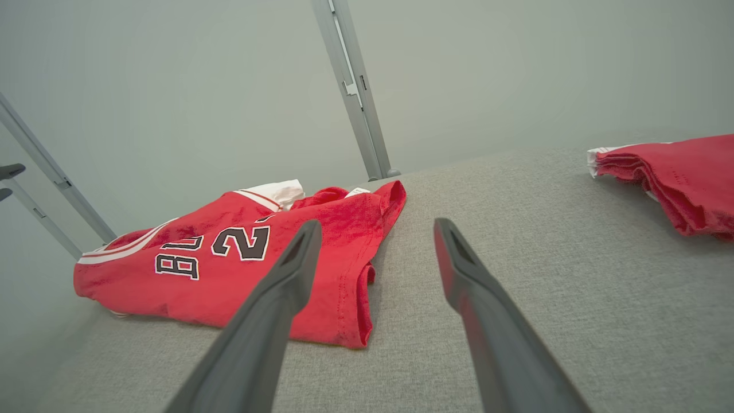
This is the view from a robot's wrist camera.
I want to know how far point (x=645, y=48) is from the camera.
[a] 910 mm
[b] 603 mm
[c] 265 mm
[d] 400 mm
b
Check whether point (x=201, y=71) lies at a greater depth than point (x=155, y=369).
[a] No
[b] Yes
b
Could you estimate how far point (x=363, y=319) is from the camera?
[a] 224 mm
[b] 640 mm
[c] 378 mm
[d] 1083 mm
a
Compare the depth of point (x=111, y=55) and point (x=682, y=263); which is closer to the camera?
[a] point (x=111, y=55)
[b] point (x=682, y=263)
b
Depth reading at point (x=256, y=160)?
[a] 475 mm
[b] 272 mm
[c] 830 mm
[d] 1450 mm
c
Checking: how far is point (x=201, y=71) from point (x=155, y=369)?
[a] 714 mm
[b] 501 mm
a
